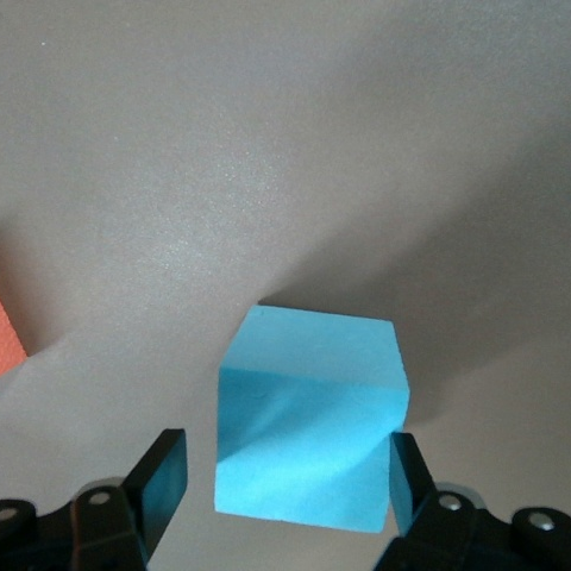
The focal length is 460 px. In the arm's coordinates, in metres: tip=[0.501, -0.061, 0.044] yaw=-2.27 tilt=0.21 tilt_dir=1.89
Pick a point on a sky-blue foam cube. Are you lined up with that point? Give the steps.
Sky-blue foam cube: at (311, 416)
Spot straight below the gripper: (287, 464)
Gap right in the picture ≈ 0.011 m
Gap up in the picture ≈ 0.025 m
Picture right, in the arm's axes = (cos(yaw), sin(yaw)) = (cos(-2.27), sin(-2.27)) = (-0.644, -0.765)
Picture up, in the arm's axes = (-sin(yaw), cos(yaw)) = (0.765, -0.644)
Move = gap right × picture right + gap up × picture up = 0.011 × (-0.644, -0.765) + 0.025 × (0.765, -0.644) = (0.012, -0.025) m
Goal = tip + move = (0.501, -0.061) + (0.012, -0.025) = (0.513, -0.086) m
Distance to move = √(0.012² + (-0.025)²) = 0.028 m
Lined up (within 0.02 m)? 0.028 ≥ 0.02, so no
